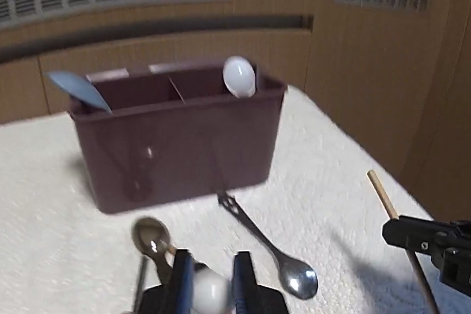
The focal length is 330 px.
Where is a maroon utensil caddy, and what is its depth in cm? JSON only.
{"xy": [177, 138], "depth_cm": 27.4}
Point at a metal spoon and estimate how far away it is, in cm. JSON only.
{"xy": [297, 278], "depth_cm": 24.6}
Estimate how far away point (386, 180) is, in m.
0.35
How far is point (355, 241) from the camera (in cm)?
28.3
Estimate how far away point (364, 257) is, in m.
0.27
